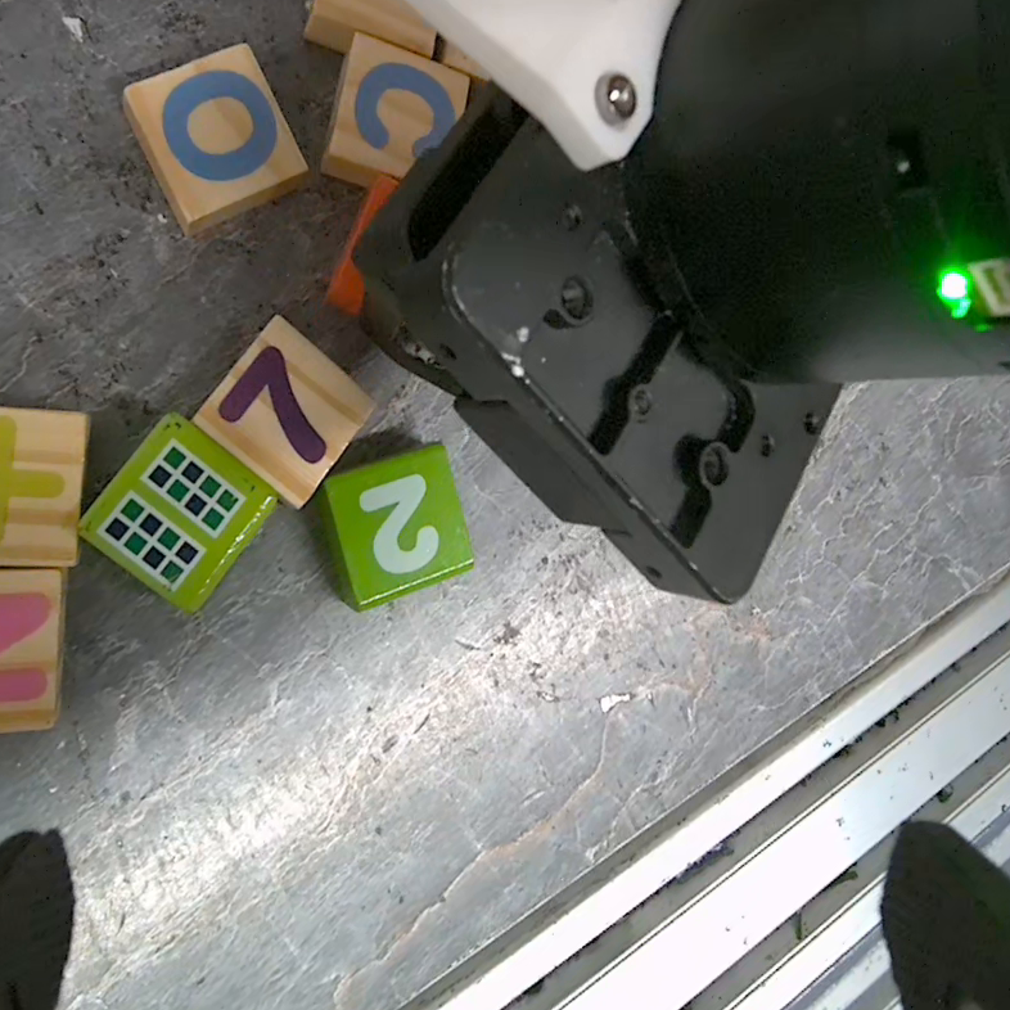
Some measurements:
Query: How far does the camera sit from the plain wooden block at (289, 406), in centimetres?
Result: About 19.0 cm.
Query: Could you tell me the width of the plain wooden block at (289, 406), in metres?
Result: About 0.029 m.
